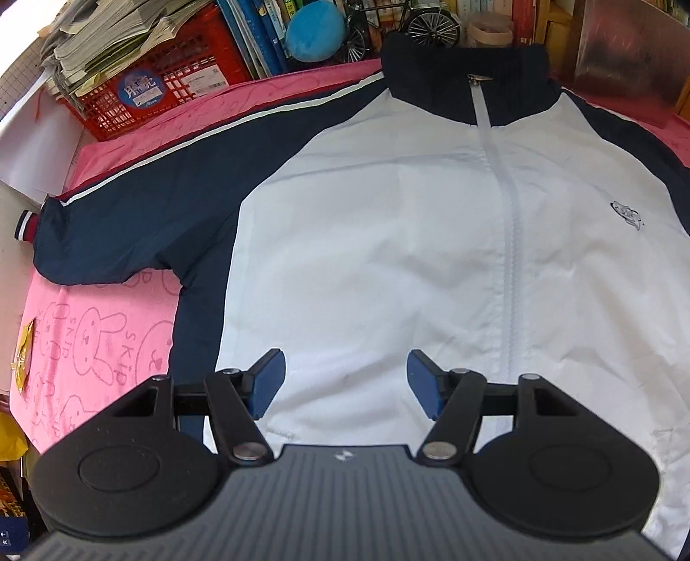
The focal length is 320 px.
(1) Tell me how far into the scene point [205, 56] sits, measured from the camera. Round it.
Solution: From the viewpoint of this photo, point [205, 56] is 30 cm away.
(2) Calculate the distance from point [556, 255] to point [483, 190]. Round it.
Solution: From point [556, 255] to point [483, 190] it is 7 cm.
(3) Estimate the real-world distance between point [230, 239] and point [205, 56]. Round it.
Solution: From point [230, 239] to point [205, 56] it is 27 cm.
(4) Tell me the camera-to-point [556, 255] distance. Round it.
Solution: Point [556, 255] has a depth from the camera of 19 cm.
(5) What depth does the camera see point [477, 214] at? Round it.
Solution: The distance between the lens and point [477, 214] is 21 cm.
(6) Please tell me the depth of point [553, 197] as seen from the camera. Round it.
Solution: Point [553, 197] appears at a camera distance of 20 cm.
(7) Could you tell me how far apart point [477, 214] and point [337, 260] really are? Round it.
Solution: In the real scene, point [477, 214] and point [337, 260] are separated by 10 cm, point to point.
